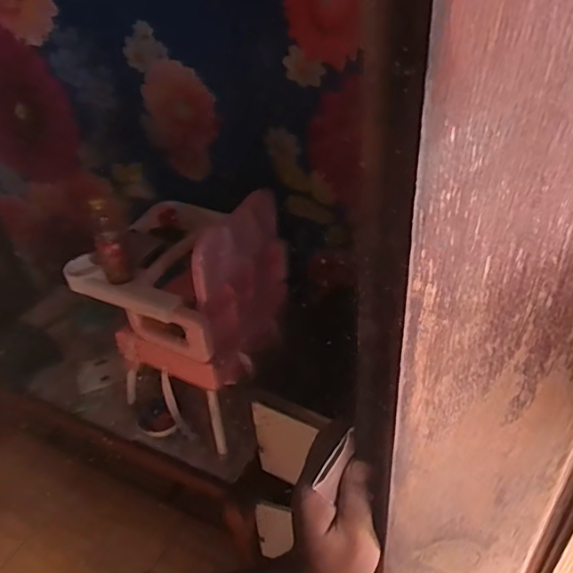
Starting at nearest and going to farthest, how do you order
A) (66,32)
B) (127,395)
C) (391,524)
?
(391,524), (66,32), (127,395)

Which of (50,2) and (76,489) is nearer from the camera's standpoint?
(50,2)

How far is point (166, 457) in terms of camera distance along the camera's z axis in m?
1.358

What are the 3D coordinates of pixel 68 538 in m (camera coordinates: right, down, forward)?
(-0.654, 0.755, 1.612)

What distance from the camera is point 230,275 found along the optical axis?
3.590ft

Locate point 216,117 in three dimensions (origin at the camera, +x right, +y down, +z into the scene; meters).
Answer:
(-0.160, -0.386, 1.234)

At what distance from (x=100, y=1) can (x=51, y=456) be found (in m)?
1.312

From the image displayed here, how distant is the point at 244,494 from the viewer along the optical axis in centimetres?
125.7

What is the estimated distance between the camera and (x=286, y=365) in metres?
1.361

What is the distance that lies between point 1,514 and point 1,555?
11.8cm

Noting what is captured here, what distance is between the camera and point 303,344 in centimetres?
136.1

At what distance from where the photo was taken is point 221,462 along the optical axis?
125.6 centimetres

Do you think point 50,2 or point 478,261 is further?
point 50,2

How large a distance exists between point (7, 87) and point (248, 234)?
35.00 inches

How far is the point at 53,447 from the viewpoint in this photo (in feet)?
5.543

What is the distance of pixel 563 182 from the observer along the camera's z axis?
204 millimetres

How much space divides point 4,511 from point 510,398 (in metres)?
1.845

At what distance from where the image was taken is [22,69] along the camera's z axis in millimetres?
1434

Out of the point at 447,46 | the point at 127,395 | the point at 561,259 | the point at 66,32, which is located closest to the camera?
the point at 447,46

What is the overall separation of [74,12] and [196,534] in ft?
4.198

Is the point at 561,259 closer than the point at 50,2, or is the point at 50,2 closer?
the point at 561,259

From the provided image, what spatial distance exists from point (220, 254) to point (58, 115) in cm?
90.8

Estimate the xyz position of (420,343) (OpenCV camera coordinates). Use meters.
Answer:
(0.065, 0.028, 0.260)
